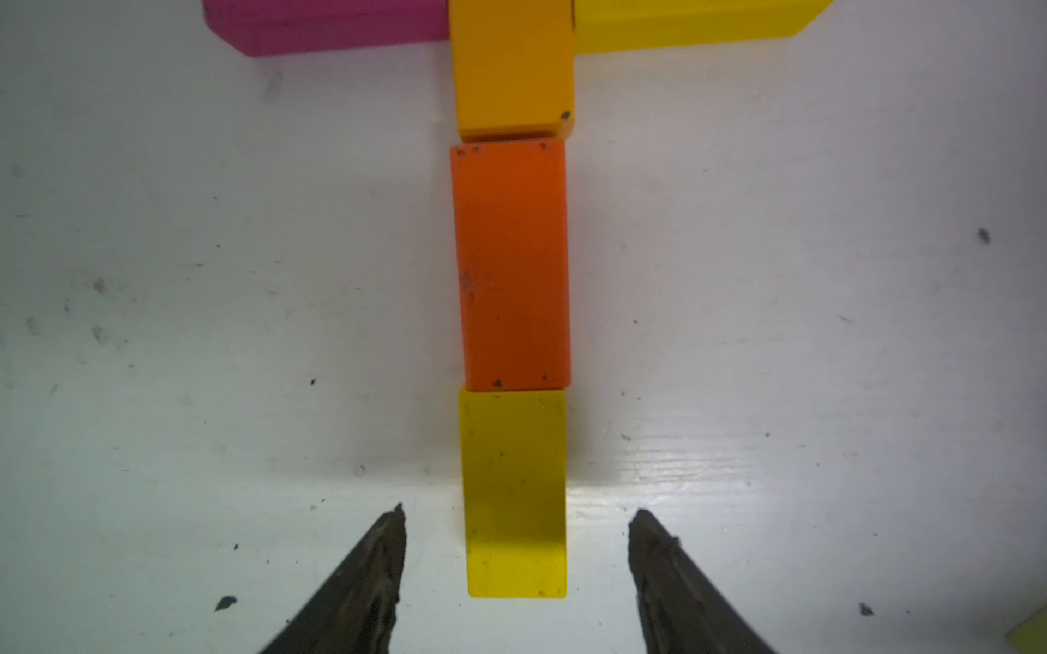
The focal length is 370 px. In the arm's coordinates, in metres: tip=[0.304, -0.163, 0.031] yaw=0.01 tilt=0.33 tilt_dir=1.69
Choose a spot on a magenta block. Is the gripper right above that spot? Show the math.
Magenta block: at (323, 25)
Spot straight below the gripper: (520, 502)
Offset right in the image ~ -0.048 m
Offset up in the image ~ 0.119 m
Image right, in the arm's axes = (cos(yaw), sin(yaw)) = (cos(0.01), sin(0.01)) = (1.000, 0.010)
Image up, in the arm's axes = (-sin(yaw), cos(yaw)) = (-0.010, 1.000)
Move = offset right * image right + offset up * image up = -0.048 * (1.000, 0.010) + 0.119 * (-0.010, 1.000) = (-0.049, 0.119) m
New position = tip + move = (0.304, -0.163) + (-0.049, 0.119) = (0.255, -0.044) m
Length of the move = sqrt((-0.049)**2 + 0.119**2) = 0.129 m
Lined up (within 0.02 m)? 0.129 >= 0.02, so no
